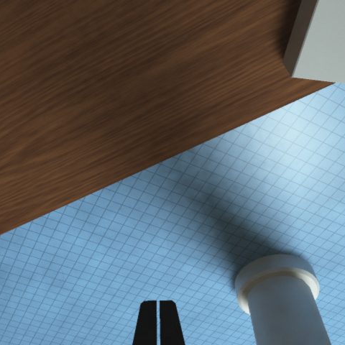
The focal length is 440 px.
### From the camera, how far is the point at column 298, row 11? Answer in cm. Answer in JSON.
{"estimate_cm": 31.9}

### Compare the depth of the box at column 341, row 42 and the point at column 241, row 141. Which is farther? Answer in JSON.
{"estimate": "point at column 241, row 141"}

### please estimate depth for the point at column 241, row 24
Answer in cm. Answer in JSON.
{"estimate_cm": 32.3}

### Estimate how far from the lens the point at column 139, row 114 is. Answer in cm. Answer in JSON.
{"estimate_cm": 36.3}

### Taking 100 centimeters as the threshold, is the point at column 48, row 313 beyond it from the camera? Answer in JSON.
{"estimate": false}

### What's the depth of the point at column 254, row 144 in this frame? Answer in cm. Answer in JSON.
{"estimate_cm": 38.7}

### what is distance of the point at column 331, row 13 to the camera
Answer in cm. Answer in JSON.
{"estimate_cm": 29.3}

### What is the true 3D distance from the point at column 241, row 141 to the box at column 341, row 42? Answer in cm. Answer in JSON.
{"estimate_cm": 11.6}

